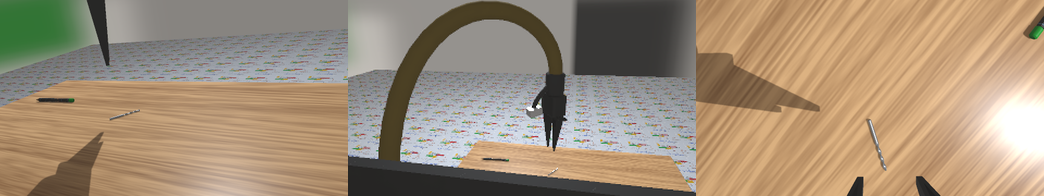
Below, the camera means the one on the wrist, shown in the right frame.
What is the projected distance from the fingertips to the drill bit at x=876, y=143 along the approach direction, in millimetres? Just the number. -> 85
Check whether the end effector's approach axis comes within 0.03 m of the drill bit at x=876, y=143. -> yes
